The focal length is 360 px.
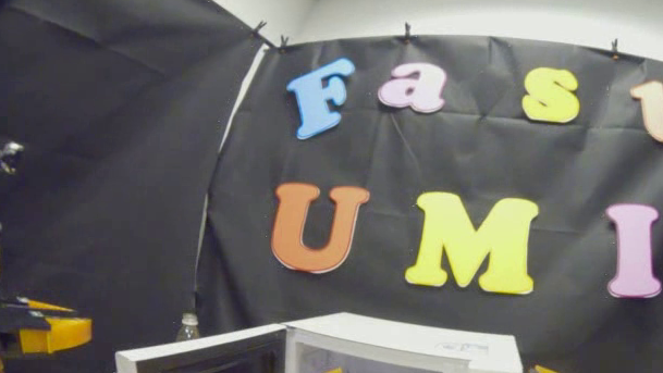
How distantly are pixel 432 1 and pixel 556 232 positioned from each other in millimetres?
1638

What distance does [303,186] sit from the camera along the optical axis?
1101 millimetres

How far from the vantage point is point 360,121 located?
116.1 cm

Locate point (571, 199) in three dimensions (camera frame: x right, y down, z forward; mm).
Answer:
(659, 22, 801)

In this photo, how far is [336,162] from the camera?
112.4 cm

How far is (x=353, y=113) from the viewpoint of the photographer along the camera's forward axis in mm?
1178

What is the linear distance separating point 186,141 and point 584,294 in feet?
4.50

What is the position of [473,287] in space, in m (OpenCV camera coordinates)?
(0.374, 0.308, 0.836)

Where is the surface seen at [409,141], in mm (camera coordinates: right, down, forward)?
(245, -166, 1092)

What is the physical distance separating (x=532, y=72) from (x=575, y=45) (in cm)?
26.3

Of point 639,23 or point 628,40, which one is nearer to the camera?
point 628,40

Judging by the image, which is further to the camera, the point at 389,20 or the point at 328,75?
the point at 389,20

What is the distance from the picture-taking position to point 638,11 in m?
1.08

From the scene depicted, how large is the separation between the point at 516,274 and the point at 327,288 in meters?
0.55

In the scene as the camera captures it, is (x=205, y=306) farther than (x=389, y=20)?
No

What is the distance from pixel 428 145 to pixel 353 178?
265 mm

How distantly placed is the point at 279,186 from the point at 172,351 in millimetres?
806

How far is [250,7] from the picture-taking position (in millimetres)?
1836

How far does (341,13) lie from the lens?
198.1cm

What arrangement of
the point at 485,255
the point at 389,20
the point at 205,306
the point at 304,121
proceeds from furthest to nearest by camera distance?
the point at 389,20, the point at 304,121, the point at 205,306, the point at 485,255

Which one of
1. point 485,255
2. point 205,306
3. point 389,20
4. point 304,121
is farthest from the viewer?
point 389,20

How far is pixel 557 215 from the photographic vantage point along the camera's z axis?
801mm

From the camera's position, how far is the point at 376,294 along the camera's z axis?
93.6 cm
